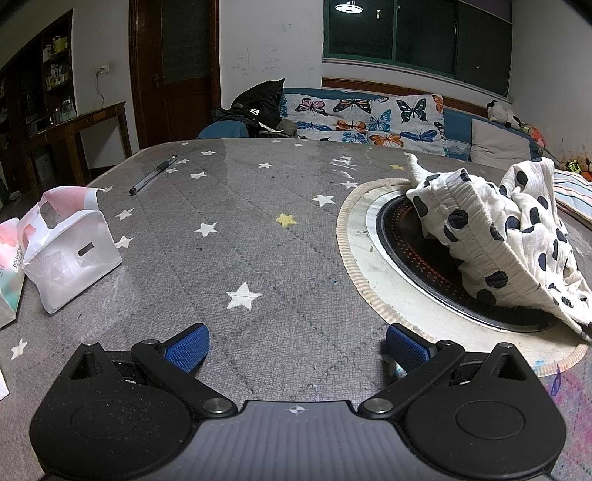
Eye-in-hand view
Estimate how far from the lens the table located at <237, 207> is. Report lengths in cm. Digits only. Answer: 28.8
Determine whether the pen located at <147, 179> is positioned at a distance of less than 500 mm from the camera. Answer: yes
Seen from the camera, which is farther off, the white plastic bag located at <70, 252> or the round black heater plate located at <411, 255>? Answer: round black heater plate
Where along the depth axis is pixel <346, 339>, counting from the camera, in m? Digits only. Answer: 0.159
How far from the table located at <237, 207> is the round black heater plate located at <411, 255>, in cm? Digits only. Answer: 18.3
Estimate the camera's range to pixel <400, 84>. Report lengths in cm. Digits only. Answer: 203.8
